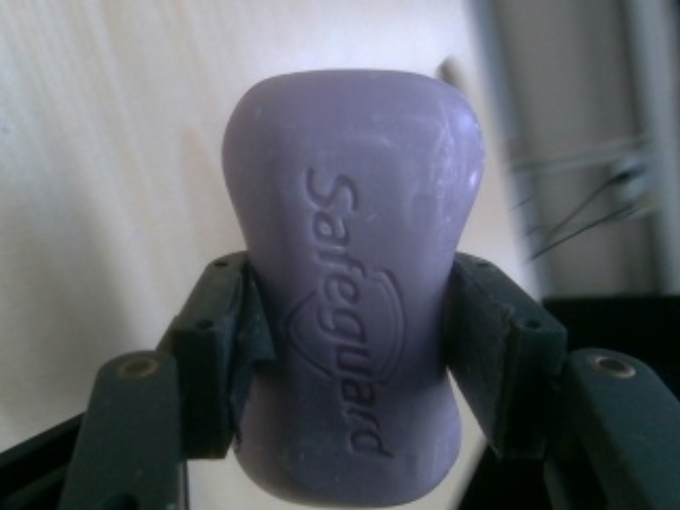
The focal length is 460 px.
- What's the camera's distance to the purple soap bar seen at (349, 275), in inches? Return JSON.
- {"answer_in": 3.1}
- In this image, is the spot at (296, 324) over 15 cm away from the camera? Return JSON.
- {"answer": false}
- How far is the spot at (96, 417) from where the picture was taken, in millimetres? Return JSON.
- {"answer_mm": 53}
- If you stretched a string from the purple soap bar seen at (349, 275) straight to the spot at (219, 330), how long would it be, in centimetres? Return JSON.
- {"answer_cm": 2.4}
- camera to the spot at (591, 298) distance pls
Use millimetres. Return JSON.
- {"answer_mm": 1371}
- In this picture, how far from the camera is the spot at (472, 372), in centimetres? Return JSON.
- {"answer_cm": 8.3}
